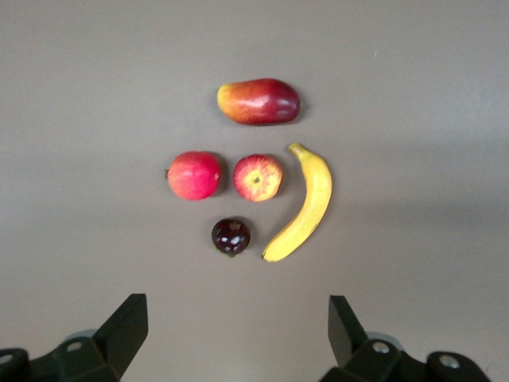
* **object width the plum:** 2.3 inches.
* **the banana at x=306, y=207 to the plum at x=231, y=236 straight line:** 4.8 inches.
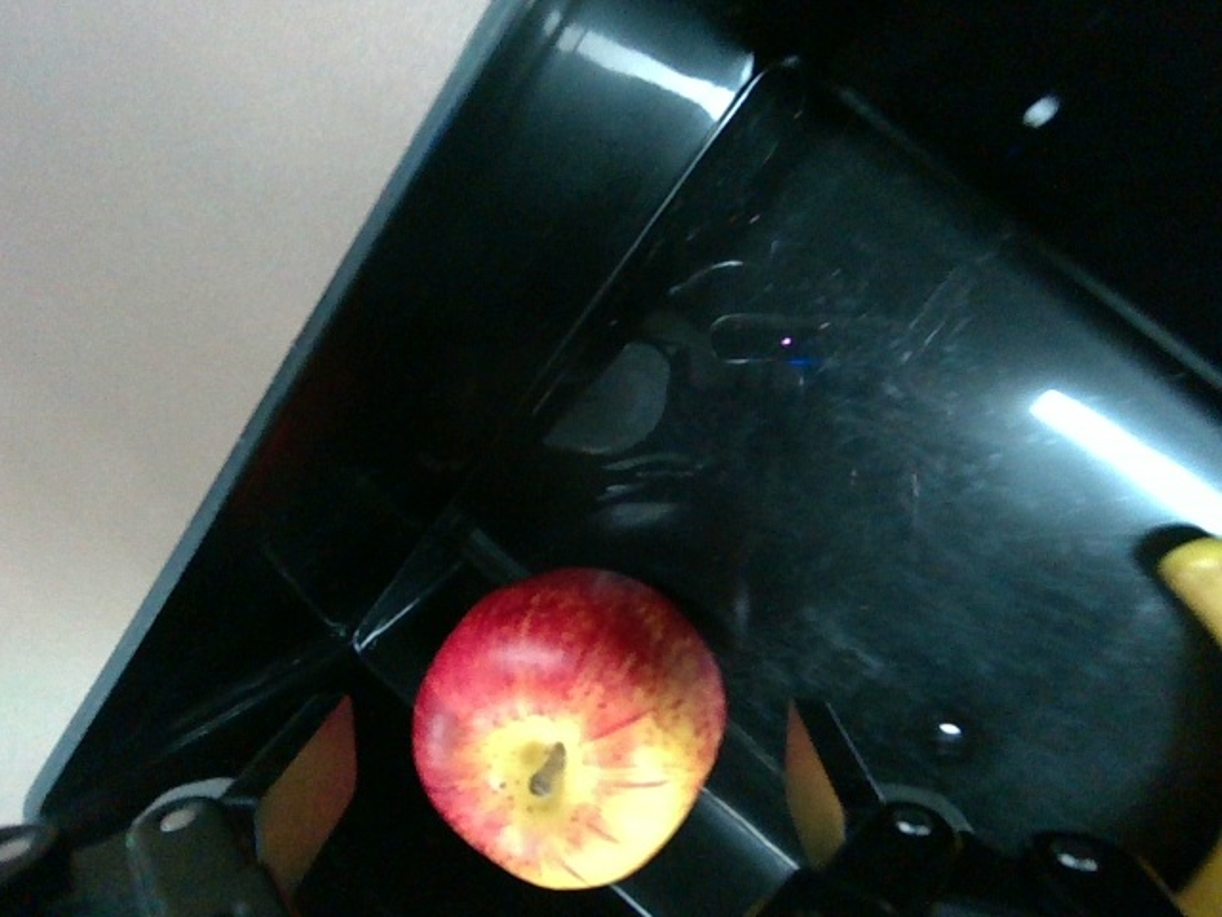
* **object width the apple:** 2.5 inches.
